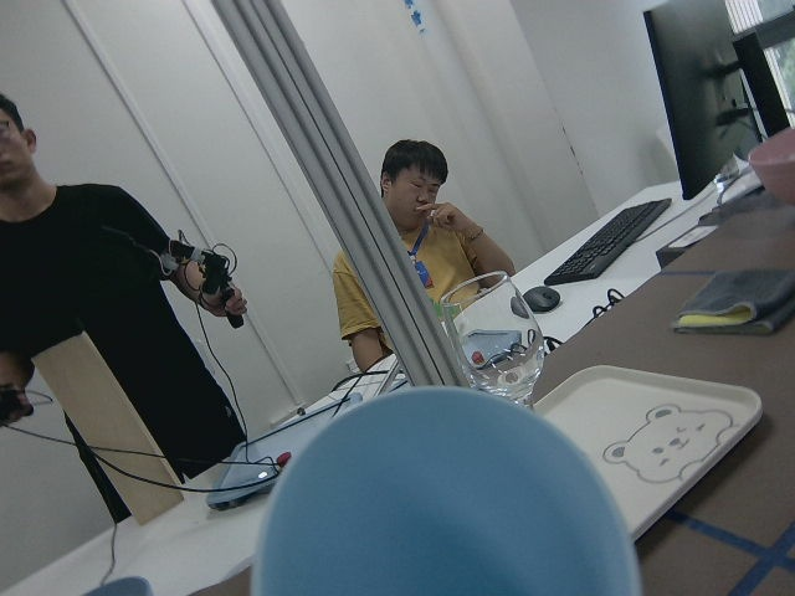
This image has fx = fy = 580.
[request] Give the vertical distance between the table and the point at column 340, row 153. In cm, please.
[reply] 35.1
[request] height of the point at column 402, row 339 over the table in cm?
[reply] 14.1
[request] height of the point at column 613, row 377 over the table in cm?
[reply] 0.0
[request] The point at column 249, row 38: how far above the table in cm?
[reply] 48.9
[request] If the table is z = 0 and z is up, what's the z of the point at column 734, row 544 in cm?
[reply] 0.0
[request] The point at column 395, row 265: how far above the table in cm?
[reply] 21.5
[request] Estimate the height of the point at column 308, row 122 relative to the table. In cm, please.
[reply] 39.5
